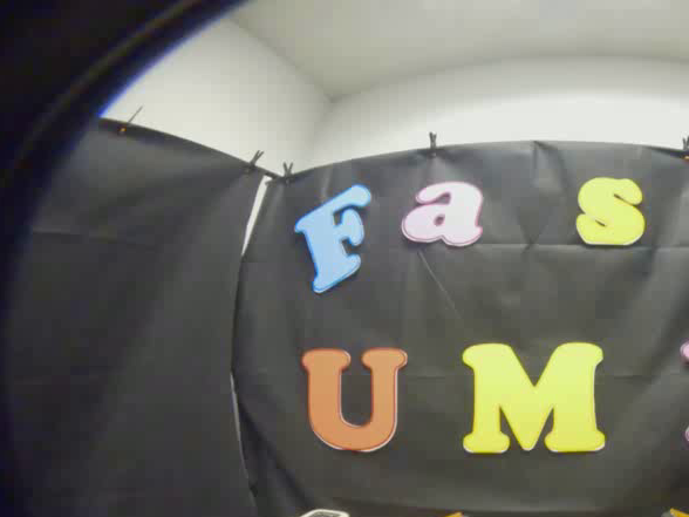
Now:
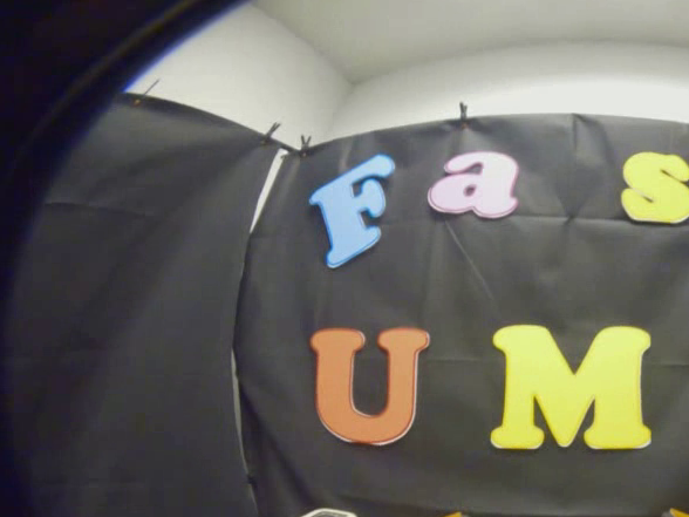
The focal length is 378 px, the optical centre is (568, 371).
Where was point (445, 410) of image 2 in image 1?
[423, 420]
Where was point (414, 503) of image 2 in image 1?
[399, 502]
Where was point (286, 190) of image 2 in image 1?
[272, 216]
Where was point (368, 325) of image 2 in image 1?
[352, 345]
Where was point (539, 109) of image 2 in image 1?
[503, 136]
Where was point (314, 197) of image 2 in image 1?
[299, 225]
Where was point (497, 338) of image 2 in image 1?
[466, 355]
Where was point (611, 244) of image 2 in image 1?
[567, 267]
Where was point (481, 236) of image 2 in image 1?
[449, 262]
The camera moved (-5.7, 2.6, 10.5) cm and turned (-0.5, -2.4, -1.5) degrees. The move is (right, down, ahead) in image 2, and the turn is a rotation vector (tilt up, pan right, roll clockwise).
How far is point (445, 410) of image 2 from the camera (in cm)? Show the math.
Match in image 1: (423, 420)
Lens distortion: too large to triangulate
Estimated depth ≈ 79.1 cm
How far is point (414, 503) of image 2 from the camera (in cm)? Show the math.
Match in image 1: (399, 502)
Lens distortion: too large to triangulate
Estimated depth ≈ 75.5 cm
